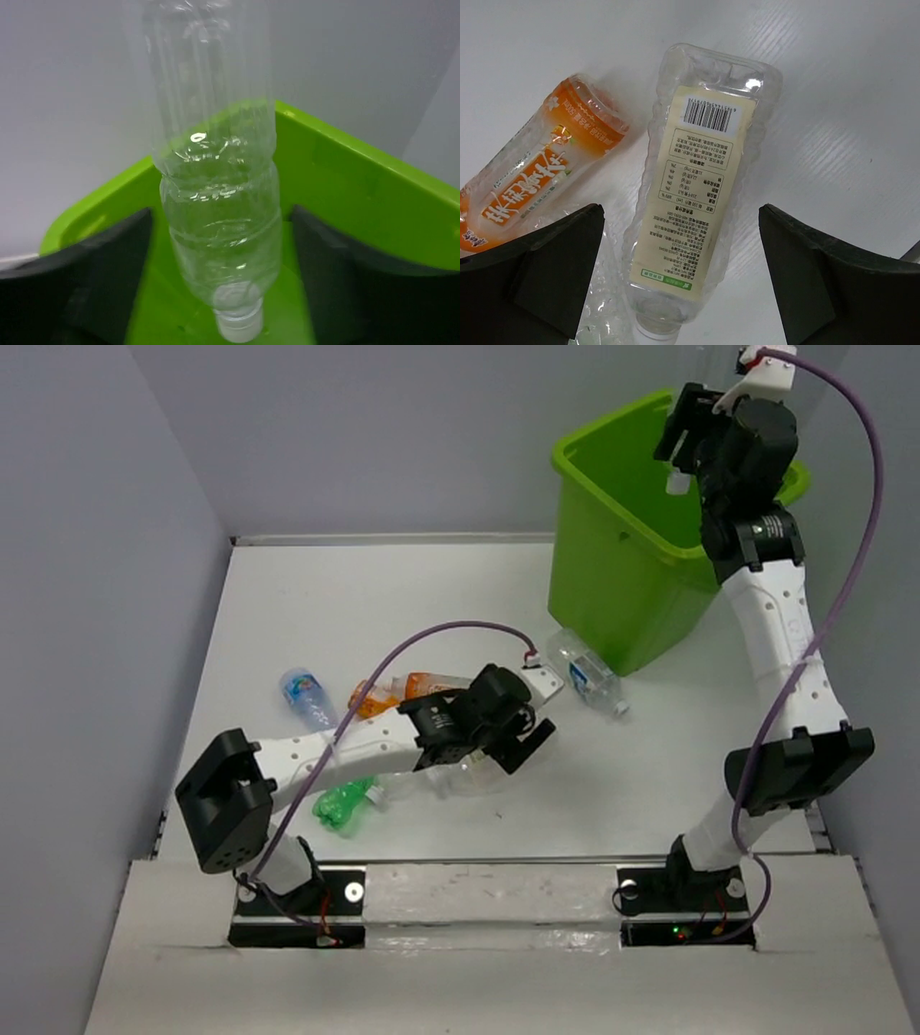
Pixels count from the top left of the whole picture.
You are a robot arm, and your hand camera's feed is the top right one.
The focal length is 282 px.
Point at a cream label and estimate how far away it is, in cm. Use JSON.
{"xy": [698, 201], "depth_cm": 17.6}
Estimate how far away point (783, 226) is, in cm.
11.0
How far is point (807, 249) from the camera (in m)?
0.087
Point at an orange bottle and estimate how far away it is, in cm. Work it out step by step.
Pixel: (539, 172)
Endpoints: (505, 146), (557, 197)
Apparent size = √((557 - 505)² + (197 - 146)²) = 73 px
Physical size ≈ 5.6 cm
Distance = focal length × physical size / apparent size = 282 × 5.6 / 73 = 21.6 cm
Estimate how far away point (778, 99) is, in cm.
23.8
